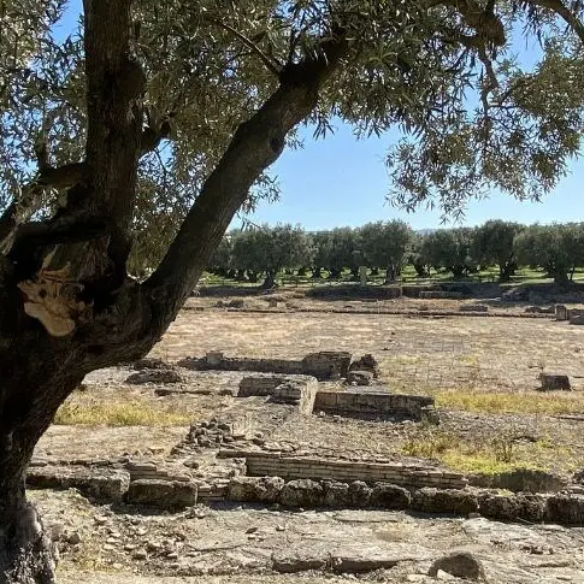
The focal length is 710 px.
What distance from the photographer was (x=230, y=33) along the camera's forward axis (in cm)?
580

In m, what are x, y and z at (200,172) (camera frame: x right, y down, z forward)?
(-0.94, -1.23, 7.41)

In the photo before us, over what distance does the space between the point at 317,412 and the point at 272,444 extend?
5265 mm

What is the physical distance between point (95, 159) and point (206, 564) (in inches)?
195

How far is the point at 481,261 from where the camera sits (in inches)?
3011

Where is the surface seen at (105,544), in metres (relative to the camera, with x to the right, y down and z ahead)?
(-2.07, 2.82, 8.10)

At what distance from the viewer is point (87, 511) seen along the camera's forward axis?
30.0 ft

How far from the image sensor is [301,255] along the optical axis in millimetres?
77371

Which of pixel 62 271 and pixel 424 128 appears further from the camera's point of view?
pixel 424 128

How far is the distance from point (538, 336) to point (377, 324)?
10079 mm

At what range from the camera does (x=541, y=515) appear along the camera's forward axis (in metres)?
9.11

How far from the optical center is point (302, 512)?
9.45 metres

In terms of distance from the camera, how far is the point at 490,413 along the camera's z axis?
16.9 meters

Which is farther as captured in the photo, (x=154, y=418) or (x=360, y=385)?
(x=360, y=385)

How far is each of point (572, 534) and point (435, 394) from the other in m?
11.2

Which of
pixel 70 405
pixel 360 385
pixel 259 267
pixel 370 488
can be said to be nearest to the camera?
pixel 370 488

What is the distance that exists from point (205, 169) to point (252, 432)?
25.2ft

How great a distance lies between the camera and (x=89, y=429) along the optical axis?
1444cm

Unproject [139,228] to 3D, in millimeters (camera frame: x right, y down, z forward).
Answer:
(-1486, -623, 7028)

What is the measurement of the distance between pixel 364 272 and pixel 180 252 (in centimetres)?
7078

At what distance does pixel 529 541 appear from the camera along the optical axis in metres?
8.32

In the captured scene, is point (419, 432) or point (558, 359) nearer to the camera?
point (419, 432)

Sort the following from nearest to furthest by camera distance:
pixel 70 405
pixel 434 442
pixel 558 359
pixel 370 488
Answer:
pixel 370 488 → pixel 434 442 → pixel 70 405 → pixel 558 359
